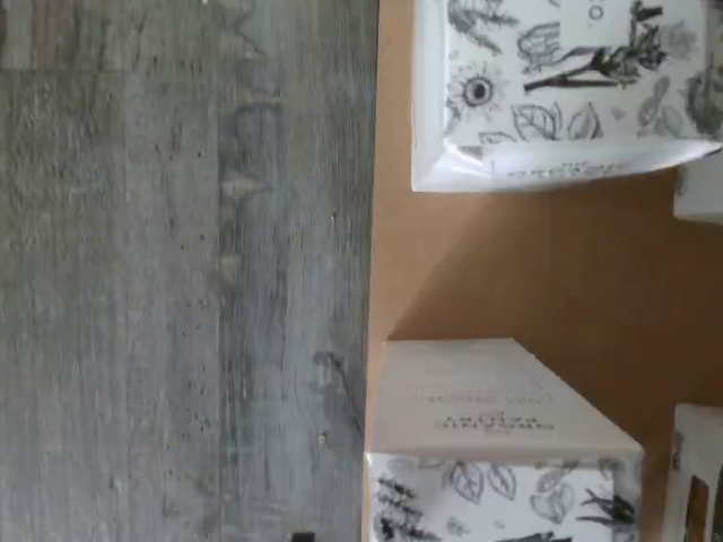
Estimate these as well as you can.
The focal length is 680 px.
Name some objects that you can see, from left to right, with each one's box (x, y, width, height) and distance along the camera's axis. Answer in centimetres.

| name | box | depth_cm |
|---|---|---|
| white floral box | [366, 340, 276, 202] | 16.3 |
| white floral package | [367, 454, 272, 88] | 15.5 |
| white floral box | [412, 0, 311, 192] | 14.9 |
| white box | [663, 404, 60, 138] | 30.6 |
| white box | [674, 155, 49, 70] | 30.3 |

